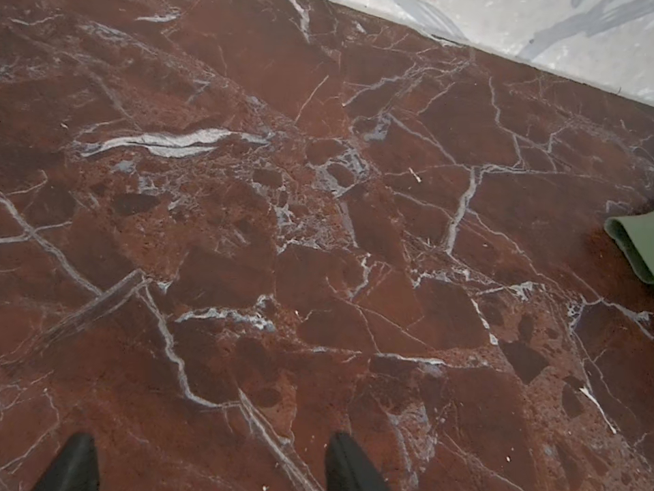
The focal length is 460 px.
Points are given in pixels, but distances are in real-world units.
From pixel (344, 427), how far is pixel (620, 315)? 8.9 inches
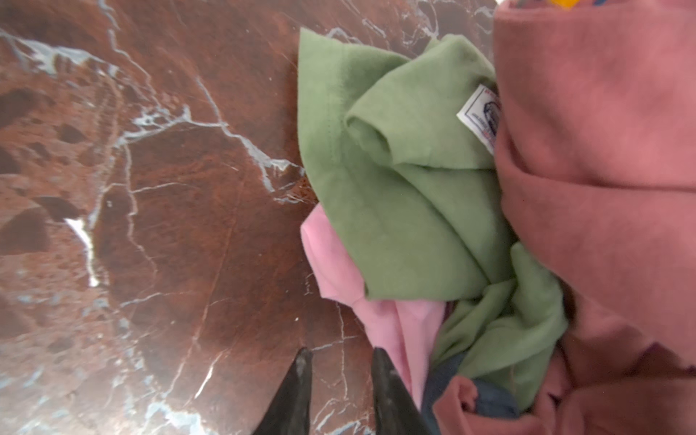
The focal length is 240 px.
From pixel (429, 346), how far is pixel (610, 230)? 3.1 inches
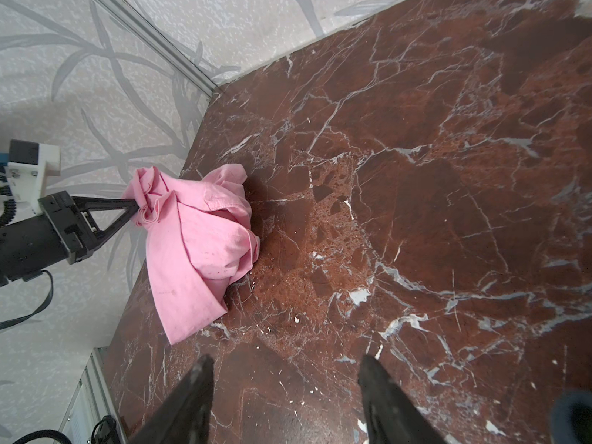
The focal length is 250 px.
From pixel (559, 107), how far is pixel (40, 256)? 20.2 inches
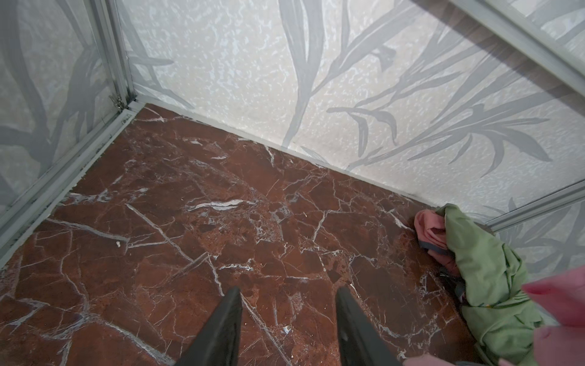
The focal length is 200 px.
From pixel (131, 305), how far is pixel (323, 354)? 11.3 inches
